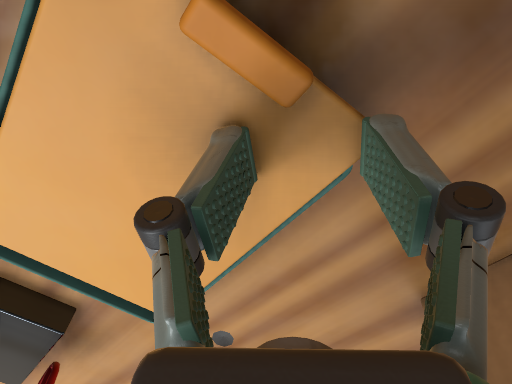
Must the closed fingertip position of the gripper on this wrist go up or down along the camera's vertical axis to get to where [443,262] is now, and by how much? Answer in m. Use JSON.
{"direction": "down", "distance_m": 0.025}

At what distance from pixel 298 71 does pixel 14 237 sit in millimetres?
170

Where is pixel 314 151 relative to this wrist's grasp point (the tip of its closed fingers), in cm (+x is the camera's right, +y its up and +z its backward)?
(0.4, 0.5, -0.9)

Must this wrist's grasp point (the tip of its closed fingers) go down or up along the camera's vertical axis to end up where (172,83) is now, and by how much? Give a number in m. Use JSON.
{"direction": "up", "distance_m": 0.027}

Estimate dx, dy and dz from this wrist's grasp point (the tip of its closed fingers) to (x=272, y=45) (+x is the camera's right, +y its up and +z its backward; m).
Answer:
(-0.013, 0.032, 0.026)

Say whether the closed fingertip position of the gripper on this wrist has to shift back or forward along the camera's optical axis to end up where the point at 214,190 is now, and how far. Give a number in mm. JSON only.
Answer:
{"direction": "back", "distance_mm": 21}

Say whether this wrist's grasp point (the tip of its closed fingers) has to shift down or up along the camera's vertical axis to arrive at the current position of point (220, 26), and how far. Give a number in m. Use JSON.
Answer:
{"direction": "up", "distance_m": 0.036}

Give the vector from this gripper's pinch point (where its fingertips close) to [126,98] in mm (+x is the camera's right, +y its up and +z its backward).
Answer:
(-64, 24, -1)

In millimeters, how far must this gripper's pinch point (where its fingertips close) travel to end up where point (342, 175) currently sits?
29

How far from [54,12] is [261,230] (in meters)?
0.114

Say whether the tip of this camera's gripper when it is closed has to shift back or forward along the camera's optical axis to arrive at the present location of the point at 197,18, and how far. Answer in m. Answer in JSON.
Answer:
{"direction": "back", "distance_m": 0.031}

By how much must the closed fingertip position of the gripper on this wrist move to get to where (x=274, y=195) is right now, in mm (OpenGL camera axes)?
(-10, -11, -25)

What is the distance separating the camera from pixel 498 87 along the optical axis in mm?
162

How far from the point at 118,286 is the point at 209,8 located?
167 millimetres

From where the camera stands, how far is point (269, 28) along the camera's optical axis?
154 mm

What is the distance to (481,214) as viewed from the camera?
0.089 metres

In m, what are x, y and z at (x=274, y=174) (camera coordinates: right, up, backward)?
(0.007, 0.007, -0.153)

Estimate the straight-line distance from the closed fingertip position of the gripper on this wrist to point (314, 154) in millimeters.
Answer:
12

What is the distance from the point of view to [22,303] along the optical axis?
290 mm

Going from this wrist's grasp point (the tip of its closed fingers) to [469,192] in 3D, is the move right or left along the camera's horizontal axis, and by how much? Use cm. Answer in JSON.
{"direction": "right", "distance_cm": 3.5}
